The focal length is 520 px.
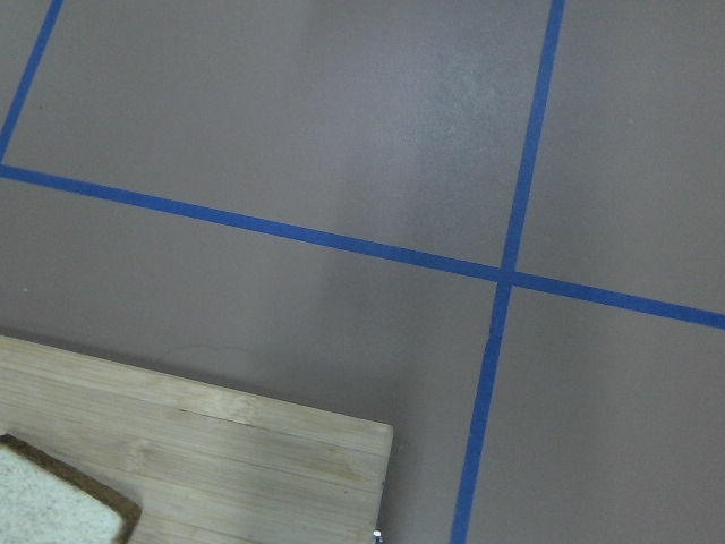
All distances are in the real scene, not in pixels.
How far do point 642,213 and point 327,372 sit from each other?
9.87 inches

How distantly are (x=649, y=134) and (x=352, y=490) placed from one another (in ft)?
1.077

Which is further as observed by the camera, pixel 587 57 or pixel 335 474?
pixel 587 57

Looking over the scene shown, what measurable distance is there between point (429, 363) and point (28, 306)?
29.9 cm

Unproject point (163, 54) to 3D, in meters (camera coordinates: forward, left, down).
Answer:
(0.426, 0.163, -0.175)

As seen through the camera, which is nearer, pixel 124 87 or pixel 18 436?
pixel 18 436

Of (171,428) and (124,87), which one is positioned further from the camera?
(124,87)

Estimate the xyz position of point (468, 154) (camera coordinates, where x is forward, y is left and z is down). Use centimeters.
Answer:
(39.2, -7.8, -8.6)

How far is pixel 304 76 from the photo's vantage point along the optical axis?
0.414 meters

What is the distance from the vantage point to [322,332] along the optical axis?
0.371 m

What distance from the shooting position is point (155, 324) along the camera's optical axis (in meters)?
0.380

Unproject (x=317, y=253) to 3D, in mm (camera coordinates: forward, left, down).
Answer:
(384, 34, -12)

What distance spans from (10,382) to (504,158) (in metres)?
0.385

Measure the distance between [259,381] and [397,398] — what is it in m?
0.096

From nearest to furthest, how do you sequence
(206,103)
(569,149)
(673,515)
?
1. (673,515)
2. (569,149)
3. (206,103)

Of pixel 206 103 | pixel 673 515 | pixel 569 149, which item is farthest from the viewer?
pixel 206 103

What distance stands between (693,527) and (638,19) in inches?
14.42

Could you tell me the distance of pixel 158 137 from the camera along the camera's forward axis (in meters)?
0.411

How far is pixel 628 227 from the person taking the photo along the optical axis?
0.373m

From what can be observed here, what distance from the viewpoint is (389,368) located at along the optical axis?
363 millimetres

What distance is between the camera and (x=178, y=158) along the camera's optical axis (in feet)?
1.333

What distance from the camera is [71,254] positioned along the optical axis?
0.395 m

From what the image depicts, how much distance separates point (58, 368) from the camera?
0.361 m
